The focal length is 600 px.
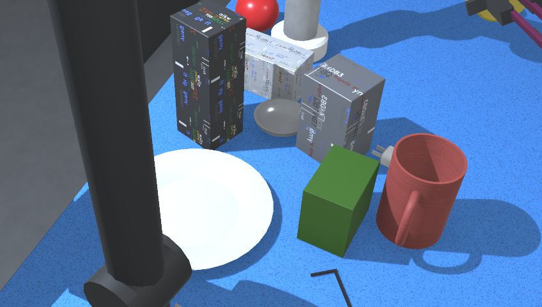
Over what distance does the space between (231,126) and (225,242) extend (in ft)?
0.62

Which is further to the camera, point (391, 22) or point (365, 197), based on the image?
point (391, 22)

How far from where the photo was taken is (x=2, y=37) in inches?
96.47

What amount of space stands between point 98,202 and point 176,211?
37.5 cm

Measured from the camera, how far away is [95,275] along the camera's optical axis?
17.03 inches

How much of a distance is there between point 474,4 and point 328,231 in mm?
315

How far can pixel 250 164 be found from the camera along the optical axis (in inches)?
32.12

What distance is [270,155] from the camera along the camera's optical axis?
2.726ft

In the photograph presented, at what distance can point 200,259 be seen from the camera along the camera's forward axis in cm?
68.1

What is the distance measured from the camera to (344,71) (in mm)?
768

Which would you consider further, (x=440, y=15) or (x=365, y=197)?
(x=440, y=15)

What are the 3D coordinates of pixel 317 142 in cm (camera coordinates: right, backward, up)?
(6.2, -80.7, 1.5)

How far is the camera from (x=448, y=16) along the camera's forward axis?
113.7cm

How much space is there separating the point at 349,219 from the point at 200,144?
0.27 metres

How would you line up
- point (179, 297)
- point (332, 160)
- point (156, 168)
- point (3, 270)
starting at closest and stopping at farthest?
point (179, 297)
point (332, 160)
point (156, 168)
point (3, 270)

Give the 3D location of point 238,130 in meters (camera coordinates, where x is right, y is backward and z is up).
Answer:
(-0.046, -0.855, 0.032)

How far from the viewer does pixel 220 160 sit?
79.9cm
